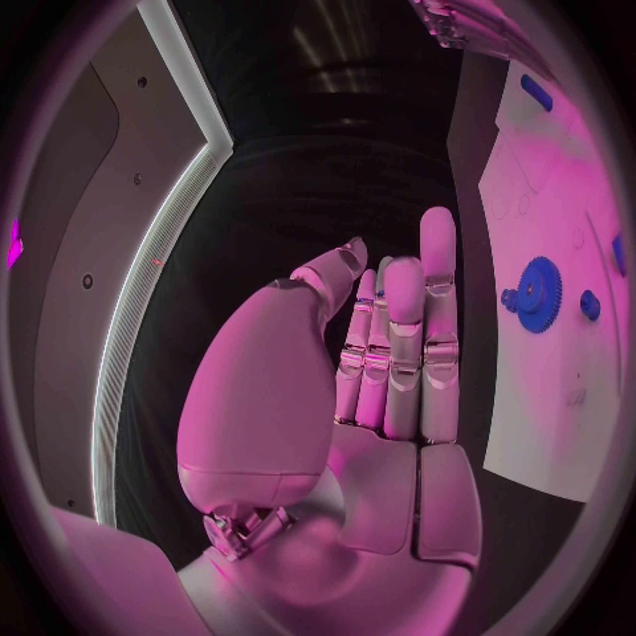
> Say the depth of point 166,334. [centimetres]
Maybe 73.0 centimetres.
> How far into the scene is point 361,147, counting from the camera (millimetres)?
I'd say 807 millimetres.
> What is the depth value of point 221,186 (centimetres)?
95.6 centimetres.
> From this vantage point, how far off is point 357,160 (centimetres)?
78.4 centimetres or so.
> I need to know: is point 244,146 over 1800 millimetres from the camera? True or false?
False.
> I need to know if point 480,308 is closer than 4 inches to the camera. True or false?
False.
